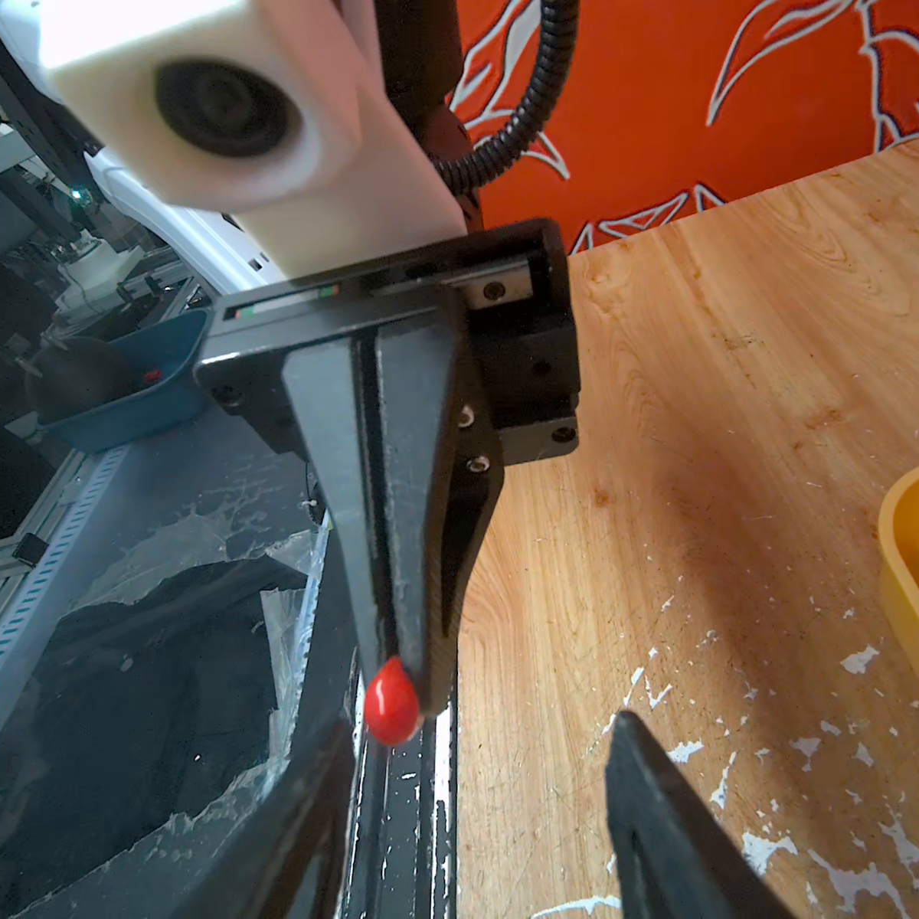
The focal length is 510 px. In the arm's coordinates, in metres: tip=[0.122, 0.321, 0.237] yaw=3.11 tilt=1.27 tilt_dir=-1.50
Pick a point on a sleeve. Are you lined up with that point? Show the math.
Sleeve: at (391, 711)
Going straight down, the gripper lands at: (616, 906)
Error right in the picture ~ -0.015 m
Error up in the picture ~ 0.004 m
Picture right, in the arm's axes = (cos(yaw), sin(yaw)) = (cos(3.11), sin(3.11)) = (-1.000, 0.032)
Picture up, in the arm's axes = (-sin(yaw), cos(yaw)) = (-0.032, -1.000)
Move = error right * picture right + error up * picture up = -0.015 * (-1.000, 0.032) + 0.004 * (-0.032, -1.000) = (0.015, -0.004) m
Target = tip + move = (0.122, 0.321) + (0.015, -0.004) = (0.137, 0.317) m
Distance to move = sqrt(0.015**2 + (-0.004)**2) = 0.016 m
Lined up (within 0.02 m)? 0.016 < 0.02, so yes
